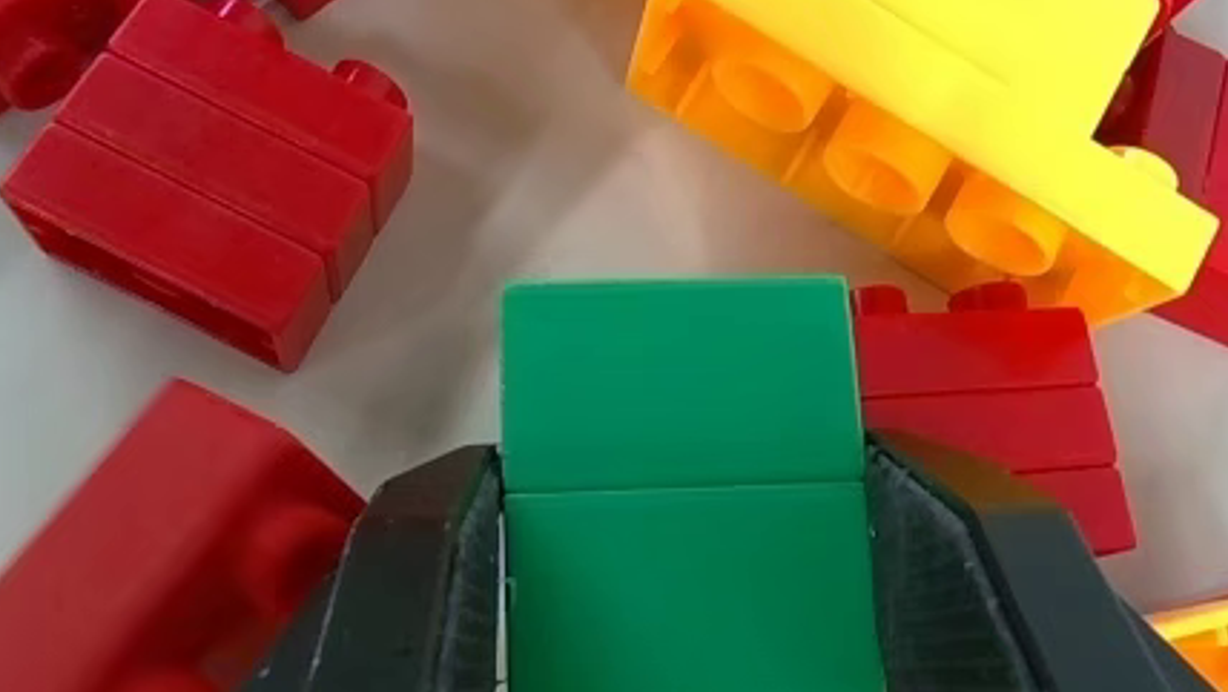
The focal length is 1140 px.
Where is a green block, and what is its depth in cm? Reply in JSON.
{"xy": [638, 383], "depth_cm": 9.8}
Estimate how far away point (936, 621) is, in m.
0.078
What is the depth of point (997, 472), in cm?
8.5
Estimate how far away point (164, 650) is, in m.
0.093
